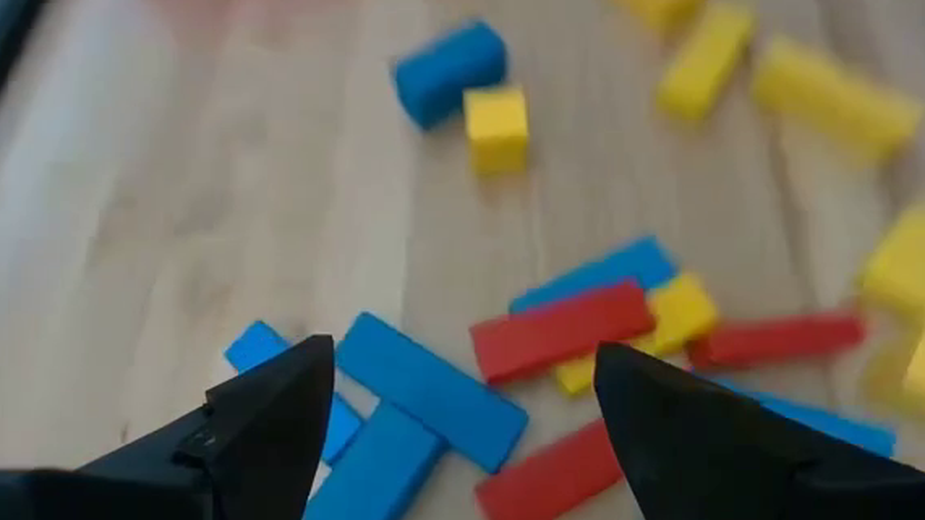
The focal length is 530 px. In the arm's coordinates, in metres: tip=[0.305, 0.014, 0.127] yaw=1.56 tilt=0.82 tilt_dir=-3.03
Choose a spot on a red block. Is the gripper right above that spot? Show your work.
Red block: at (528, 494)
Where the gripper would land: (489, 450)
Gap right in the picture ≈ 0.014 m
Gap up in the picture ≈ -0.018 m
Picture right, in the arm's axes = (cos(yaw), sin(yaw)) = (cos(1.56), sin(1.56)) = (0.011, 1.000)
Picture up, in the arm's axes = (-sin(yaw), cos(yaw)) = (-1.000, 0.011)
Move = gap right × picture right + gap up × picture up = 0.014 × (0.011, 1.000) + (-0.018) × (-1.000, 0.011) = (0.018, 0.014) m
Goal = tip + move = (0.305, 0.014) + (0.018, 0.014) = (0.323, 0.028) m
Length of the move = √(0.018² + 0.014²) = 0.023 m
Lined up (within 0.02 m)? 0.023 ≥ 0.02, so no
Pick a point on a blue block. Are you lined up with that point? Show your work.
Blue block: at (464, 412)
Where the gripper would land: (489, 450)
Gap right in the picture ≈ -0.011 m
Gap up in the picture ≈ 0.016 m
Picture right, in the arm's axes = (cos(yaw), sin(yaw)) = (cos(1.56), sin(1.56)) = (0.011, 1.000)
Picture up, in the arm's axes = (-sin(yaw), cos(yaw)) = (-1.000, 0.011)
Move = gap right × picture right + gap up × picture up = -0.011 × (0.011, 1.000) + 0.016 × (-1.000, 0.011) = (-0.016, -0.011) m
Goal = tip + move = (0.305, 0.014) + (-0.016, -0.011) = (0.289, 0.003) m
Length of the move = √((-0.016)² + (-0.011)²) = 0.019 m
Lined up (within 0.02 m)? 0.019 < 0.02, so yes
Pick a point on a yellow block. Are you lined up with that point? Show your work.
Yellow block: at (702, 68)
Where the gripper would land: (489, 450)
Gap right in the picture ≈ 0.125 m
Gap up in the picture ≈ 0.195 m
Picture right, in the arm's axes = (cos(yaw), sin(yaw)) = (cos(1.56), sin(1.56)) = (0.011, 1.000)
Picture up, in the arm's axes = (-sin(yaw), cos(yaw)) = (-1.000, 0.011)
Move = gap right × picture right + gap up × picture up = 0.125 × (0.011, 1.000) + 0.195 × (-1.000, 0.011) = (-0.194, 0.127) m
Goal = tip + move = (0.305, 0.014) + (-0.194, 0.127) = (0.111, 0.141) m
Length of the move = √((-0.194)² + 0.127²) = 0.232 m
Lined up (within 0.02 m)? 0.232 ≥ 0.02, so no
